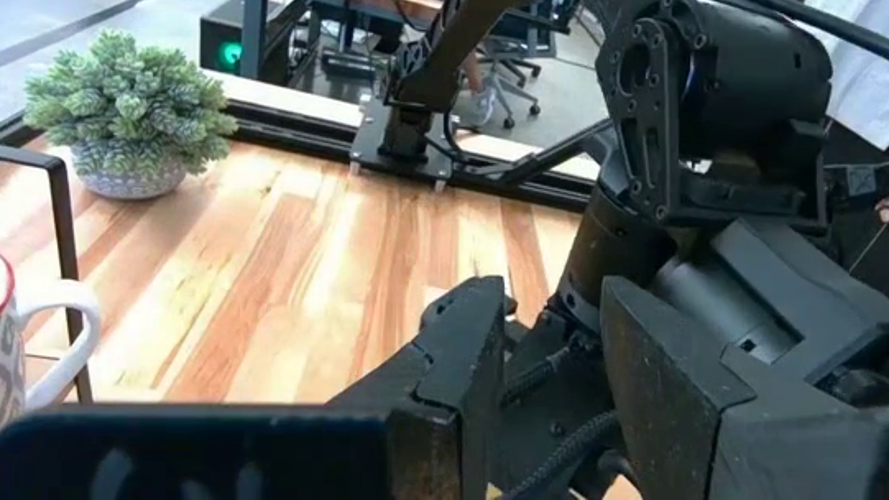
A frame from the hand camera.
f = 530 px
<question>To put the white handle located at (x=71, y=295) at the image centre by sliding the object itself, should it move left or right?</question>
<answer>Right</answer>
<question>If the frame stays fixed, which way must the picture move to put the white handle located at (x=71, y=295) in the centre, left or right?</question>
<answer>Right</answer>
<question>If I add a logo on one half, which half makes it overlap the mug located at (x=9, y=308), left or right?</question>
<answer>Left</answer>
